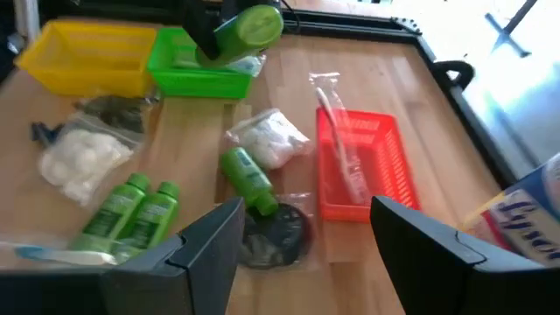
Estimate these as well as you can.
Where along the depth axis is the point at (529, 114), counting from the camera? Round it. The point at (529, 114) sits 195 centimetres from the camera.
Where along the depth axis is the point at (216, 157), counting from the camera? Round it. The point at (216, 157) sits 38 centimetres from the camera.
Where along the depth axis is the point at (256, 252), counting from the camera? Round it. The point at (256, 252) sits 30 centimetres from the camera.
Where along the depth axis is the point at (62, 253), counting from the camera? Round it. The point at (62, 253) sits 26 centimetres from the camera.
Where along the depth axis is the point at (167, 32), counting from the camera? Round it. The point at (167, 32) sits 44 centimetres from the camera.
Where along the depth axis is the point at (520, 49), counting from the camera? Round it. The point at (520, 49) sits 252 centimetres from the camera.
